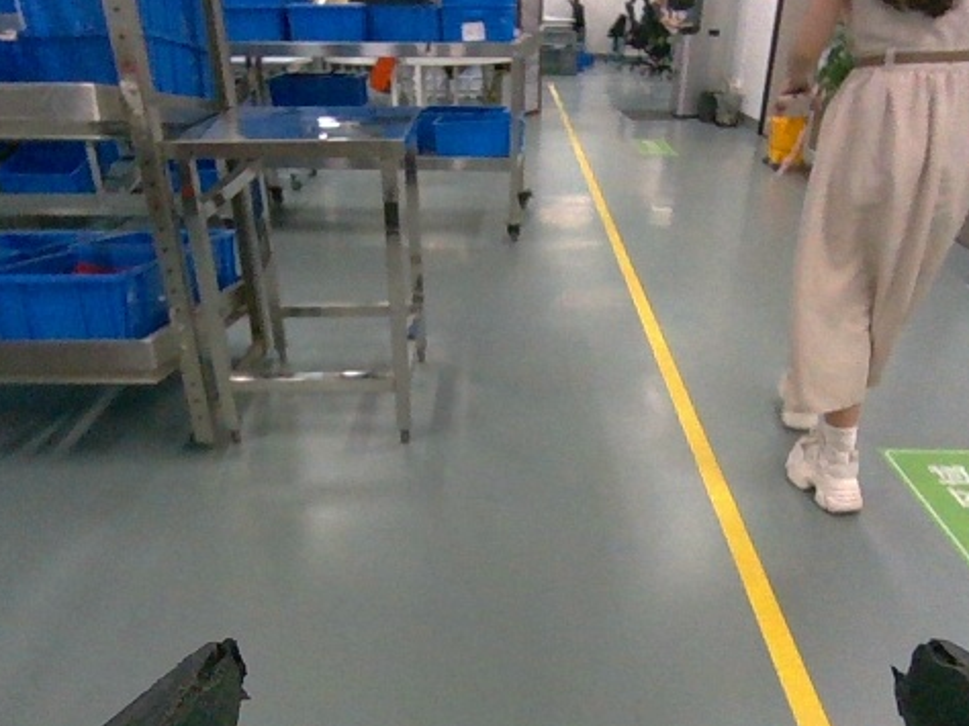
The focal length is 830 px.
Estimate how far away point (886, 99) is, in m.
1.525
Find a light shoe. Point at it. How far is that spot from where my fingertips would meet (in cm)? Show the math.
Where the fingertips would meet: at (562, 666), depth ≈ 10.1 cm
Light shoe: at (818, 467), depth ≈ 198.1 cm
Forward = object depth − fingertip depth = 198.1 − 10.1 = 188.0 cm
Right of the fingertips ≈ 78.5 cm
Down from the fingertips ≈ -5.5 cm
Total distance = √(forward² + right² + down²) = √(188.0² + 78.5² + (-5.5)²) = 203.8 cm
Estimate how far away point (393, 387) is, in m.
2.154
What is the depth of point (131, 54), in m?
1.698
